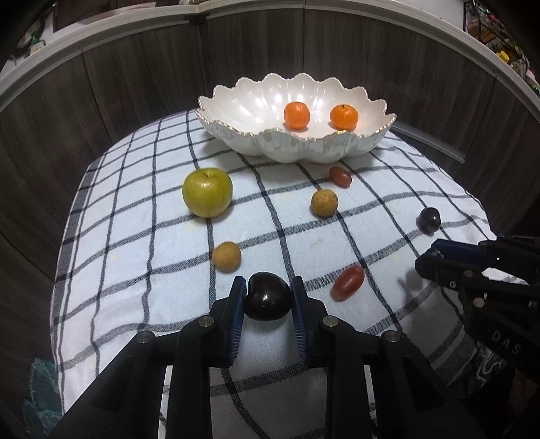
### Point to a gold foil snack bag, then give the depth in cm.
not in frame

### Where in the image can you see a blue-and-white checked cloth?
(135, 236)

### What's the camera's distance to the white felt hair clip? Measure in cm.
white felt hair clip not found

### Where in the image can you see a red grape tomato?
(340, 176)

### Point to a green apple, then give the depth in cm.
(207, 192), 16.9 cm

